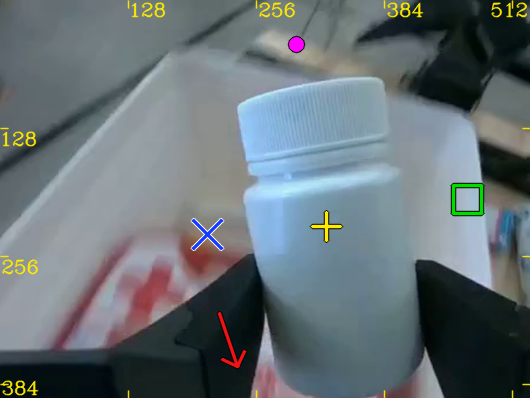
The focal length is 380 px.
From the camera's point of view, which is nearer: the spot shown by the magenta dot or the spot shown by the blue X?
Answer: The spot shown by the blue X
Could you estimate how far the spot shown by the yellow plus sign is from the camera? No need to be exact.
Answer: 0.08 m
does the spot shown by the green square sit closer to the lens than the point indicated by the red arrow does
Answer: No
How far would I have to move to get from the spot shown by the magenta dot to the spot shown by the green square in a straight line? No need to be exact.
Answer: 0.61 m
